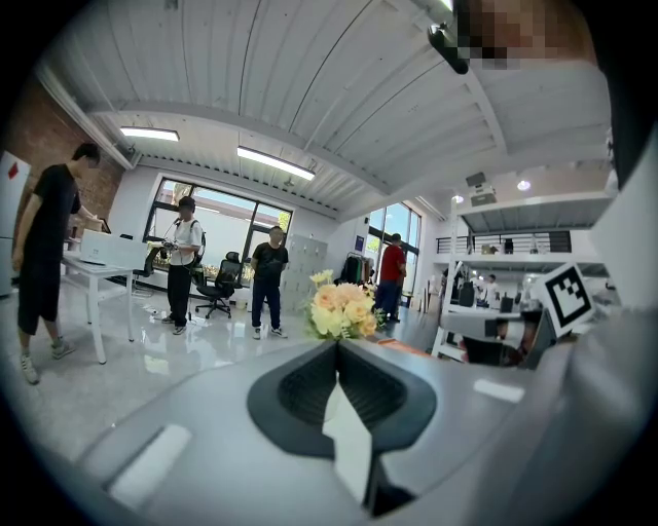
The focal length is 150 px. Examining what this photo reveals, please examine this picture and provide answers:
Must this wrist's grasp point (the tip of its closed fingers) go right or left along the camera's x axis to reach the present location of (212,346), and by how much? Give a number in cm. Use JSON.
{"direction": "left", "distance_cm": 145.1}

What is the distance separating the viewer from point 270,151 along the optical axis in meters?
2.132

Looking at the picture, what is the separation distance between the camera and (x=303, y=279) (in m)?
3.407

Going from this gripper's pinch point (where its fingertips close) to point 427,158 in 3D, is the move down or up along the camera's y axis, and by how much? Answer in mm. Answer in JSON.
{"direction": "up", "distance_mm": 1516}

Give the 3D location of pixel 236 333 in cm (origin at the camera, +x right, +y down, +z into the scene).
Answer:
(-139.3, 102.4, 194.7)

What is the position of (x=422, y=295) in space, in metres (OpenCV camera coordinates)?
(3.507, 1.249, 5.519)

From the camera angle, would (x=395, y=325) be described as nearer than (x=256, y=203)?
Yes

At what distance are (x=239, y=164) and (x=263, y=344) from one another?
3.298 m

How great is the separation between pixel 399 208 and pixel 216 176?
592.6cm

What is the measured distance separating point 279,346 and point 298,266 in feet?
5.885

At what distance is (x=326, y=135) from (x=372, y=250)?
3.763 metres

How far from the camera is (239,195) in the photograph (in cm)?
330.7

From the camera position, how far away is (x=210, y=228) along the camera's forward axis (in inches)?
119.84

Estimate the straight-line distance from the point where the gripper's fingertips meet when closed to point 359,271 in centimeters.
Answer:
398.6

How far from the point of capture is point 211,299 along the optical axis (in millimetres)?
2691

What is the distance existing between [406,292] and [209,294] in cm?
616.3

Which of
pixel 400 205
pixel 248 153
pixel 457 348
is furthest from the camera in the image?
pixel 400 205

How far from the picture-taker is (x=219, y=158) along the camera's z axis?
2.308m

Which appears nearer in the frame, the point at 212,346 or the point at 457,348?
the point at 457,348

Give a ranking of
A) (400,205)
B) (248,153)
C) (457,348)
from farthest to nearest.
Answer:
(400,205), (248,153), (457,348)

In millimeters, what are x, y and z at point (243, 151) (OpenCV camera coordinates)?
(-1203, -1517, 1654)

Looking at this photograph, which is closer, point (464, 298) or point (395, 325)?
point (464, 298)

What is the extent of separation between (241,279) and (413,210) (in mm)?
6752

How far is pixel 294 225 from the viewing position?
12.426 ft

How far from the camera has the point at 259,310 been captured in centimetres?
204.7

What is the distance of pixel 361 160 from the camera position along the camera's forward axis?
211.5 cm

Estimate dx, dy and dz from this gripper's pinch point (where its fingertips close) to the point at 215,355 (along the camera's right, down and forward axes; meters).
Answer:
(-1.301, 0.972, 1.213)
